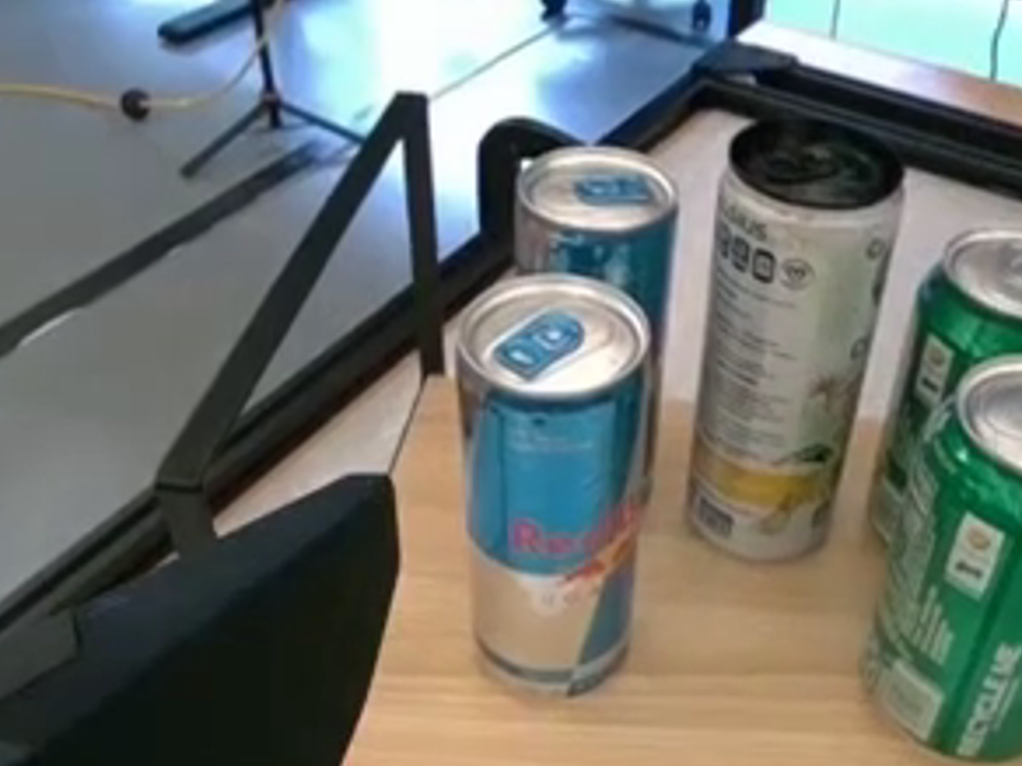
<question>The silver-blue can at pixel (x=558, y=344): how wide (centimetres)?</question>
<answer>About 5.1 cm across.</answer>
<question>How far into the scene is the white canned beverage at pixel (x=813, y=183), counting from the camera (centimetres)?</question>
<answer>About 33.7 cm.</answer>
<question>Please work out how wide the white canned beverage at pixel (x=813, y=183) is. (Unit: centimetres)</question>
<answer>Somewhere near 5.3 cm.</answer>
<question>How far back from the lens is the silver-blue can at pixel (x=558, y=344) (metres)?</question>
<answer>Roughly 0.301 m from the viewpoint.</answer>
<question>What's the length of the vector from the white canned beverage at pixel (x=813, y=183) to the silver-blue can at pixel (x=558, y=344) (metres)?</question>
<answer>Roughly 0.094 m in a straight line.</answer>
